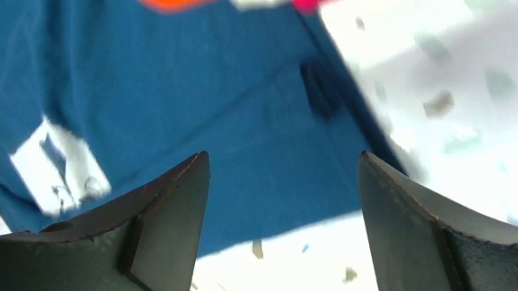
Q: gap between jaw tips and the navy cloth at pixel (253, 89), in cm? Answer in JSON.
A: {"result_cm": 7.7}
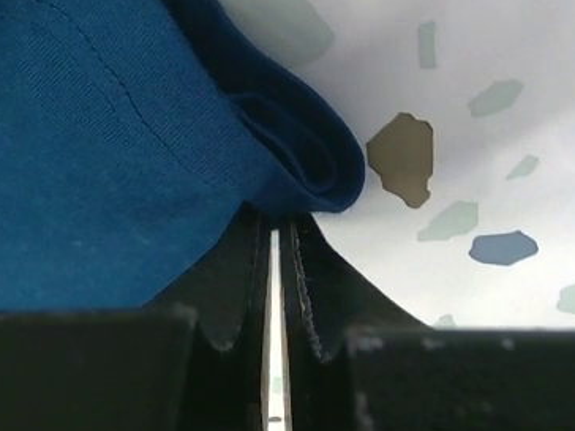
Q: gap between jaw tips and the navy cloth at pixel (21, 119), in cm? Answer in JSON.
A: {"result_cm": 6.2}
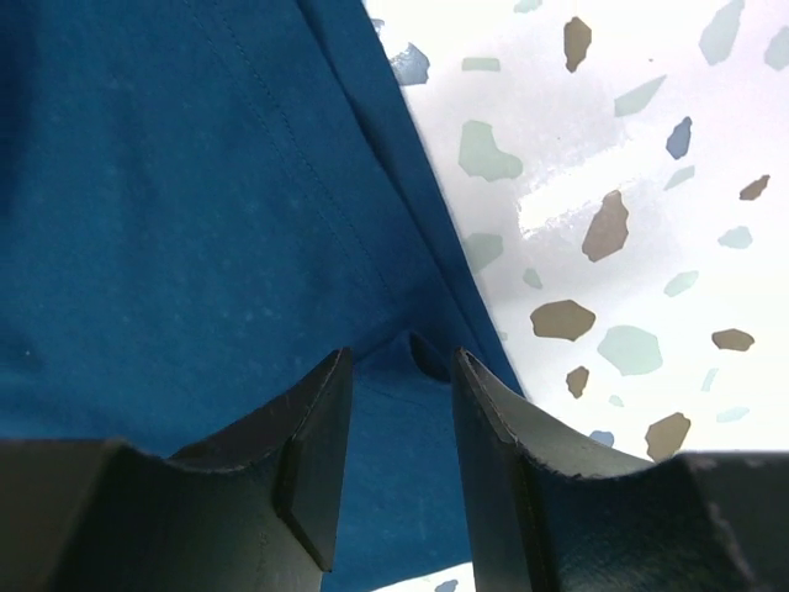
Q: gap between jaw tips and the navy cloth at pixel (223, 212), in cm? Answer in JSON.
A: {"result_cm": 7.7}
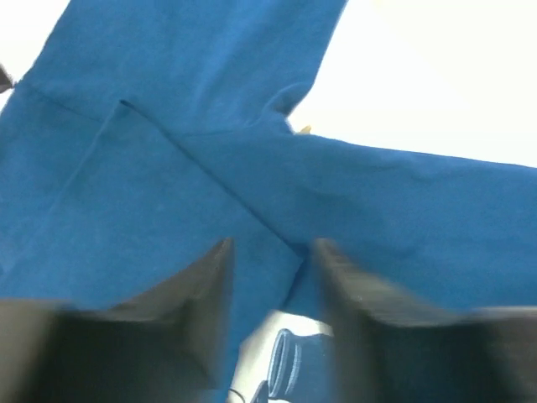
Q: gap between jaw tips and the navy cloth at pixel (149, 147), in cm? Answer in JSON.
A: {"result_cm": 12.2}
